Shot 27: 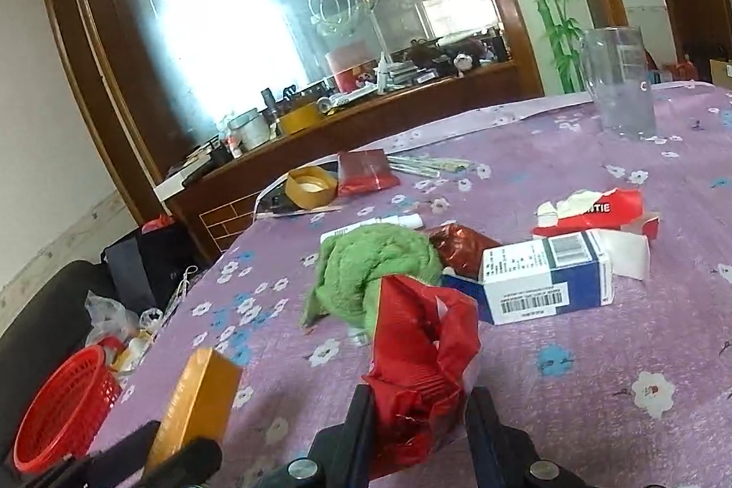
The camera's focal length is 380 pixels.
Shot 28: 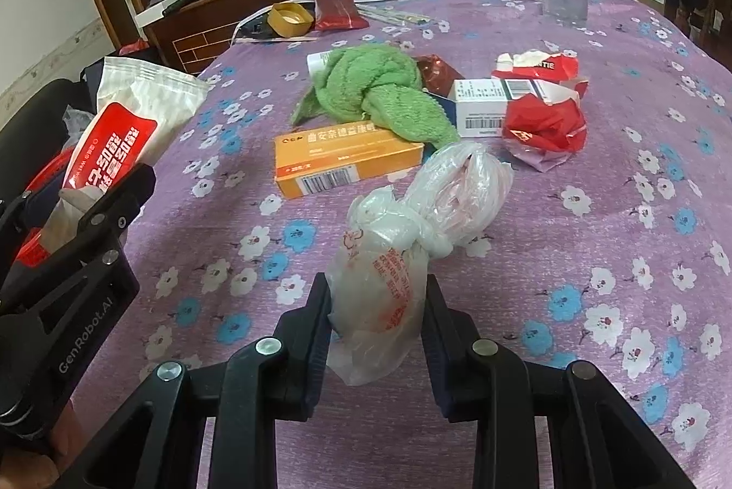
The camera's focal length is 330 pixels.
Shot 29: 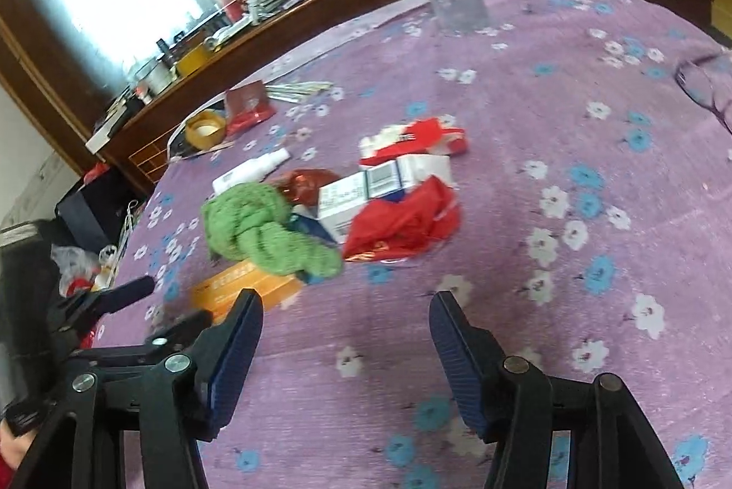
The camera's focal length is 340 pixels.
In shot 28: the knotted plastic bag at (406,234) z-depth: 10.5 cm
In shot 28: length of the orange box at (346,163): 9.4 cm
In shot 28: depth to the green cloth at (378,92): 22.0 cm
